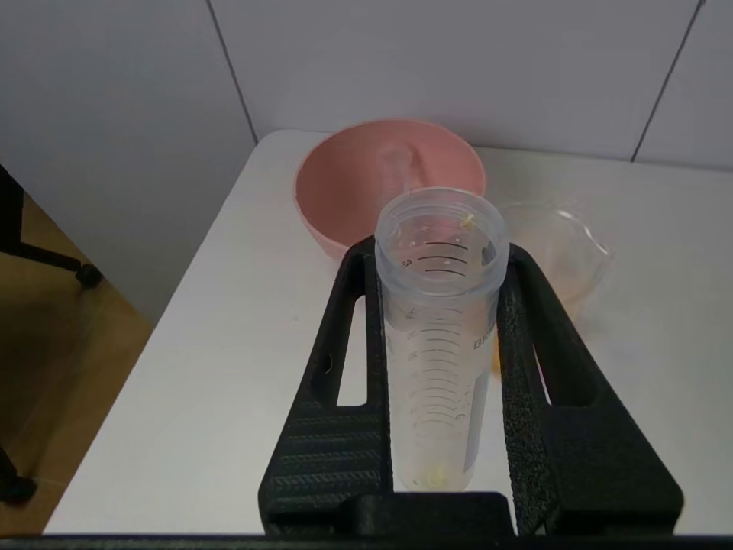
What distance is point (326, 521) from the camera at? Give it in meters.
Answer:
Roughly 0.068 m.
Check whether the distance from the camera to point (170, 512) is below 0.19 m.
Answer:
No.
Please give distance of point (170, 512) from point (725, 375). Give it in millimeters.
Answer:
Roughly 401 mm in a straight line.
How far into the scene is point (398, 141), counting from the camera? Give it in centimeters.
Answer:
43.2 cm, roughly.
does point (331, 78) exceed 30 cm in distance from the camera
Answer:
Yes.
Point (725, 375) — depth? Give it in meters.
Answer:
Somewhere near 0.342 m.
